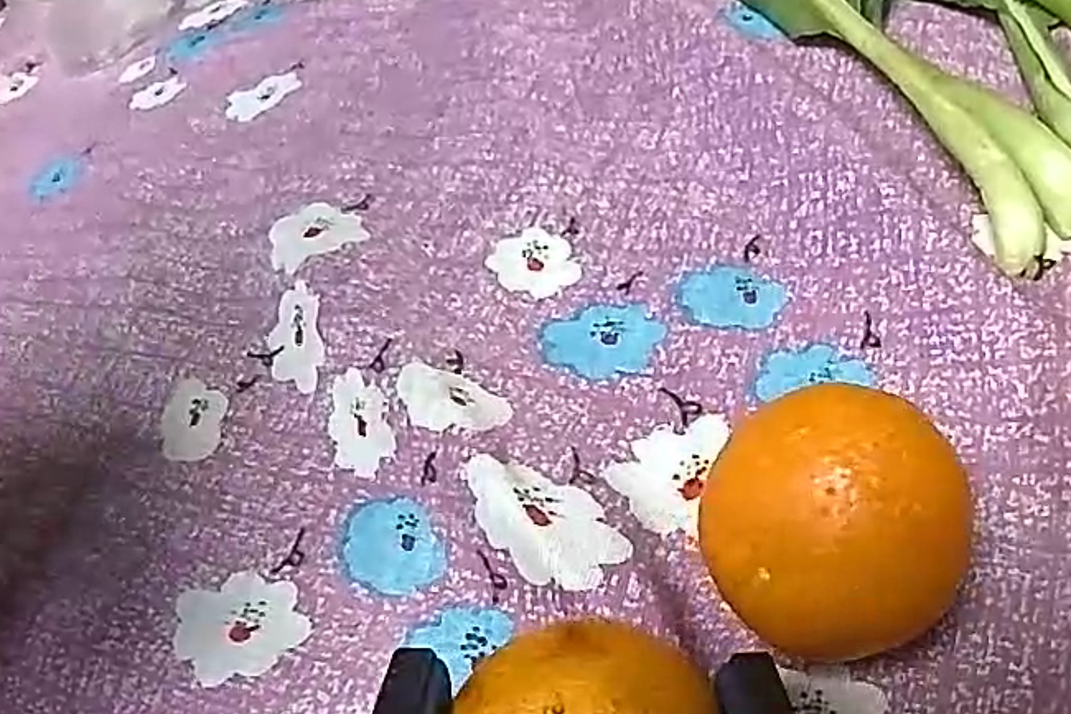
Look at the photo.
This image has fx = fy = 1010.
Is less or more of the bigger orange @ 836,520 found on the photo's left half than on its right half? less
Which direction, right or left, would you tug the bigger orange @ 836,520 to get it farther from the middle of the image? right
